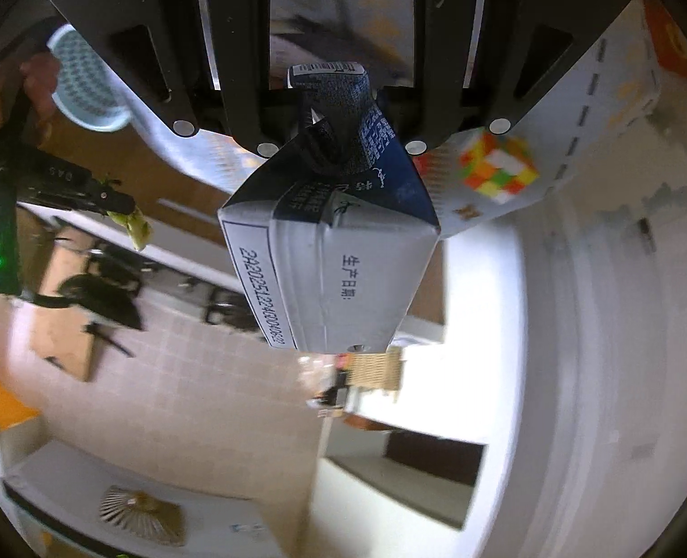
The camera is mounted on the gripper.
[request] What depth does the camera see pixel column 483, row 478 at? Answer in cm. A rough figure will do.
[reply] Roughly 44 cm from the viewpoint.
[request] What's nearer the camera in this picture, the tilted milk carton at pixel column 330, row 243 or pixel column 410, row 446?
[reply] The tilted milk carton at pixel column 330, row 243 is closer to the camera.
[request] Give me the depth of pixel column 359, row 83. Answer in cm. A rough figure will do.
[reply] Depth: 10 cm.
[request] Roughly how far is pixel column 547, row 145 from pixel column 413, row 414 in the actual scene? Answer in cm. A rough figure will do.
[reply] Around 74 cm, point to point.
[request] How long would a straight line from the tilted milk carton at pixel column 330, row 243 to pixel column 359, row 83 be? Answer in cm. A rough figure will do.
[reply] Close to 9 cm.
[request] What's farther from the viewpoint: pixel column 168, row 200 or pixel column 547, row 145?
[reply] Pixel column 168, row 200.
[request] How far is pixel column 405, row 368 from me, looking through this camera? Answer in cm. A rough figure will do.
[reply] It's roughly 83 cm from the lens.
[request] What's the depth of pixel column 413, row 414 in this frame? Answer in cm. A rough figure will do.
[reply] Somewhere near 73 cm.
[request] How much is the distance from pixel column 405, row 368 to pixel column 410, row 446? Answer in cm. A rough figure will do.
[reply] Straight line: 58 cm.
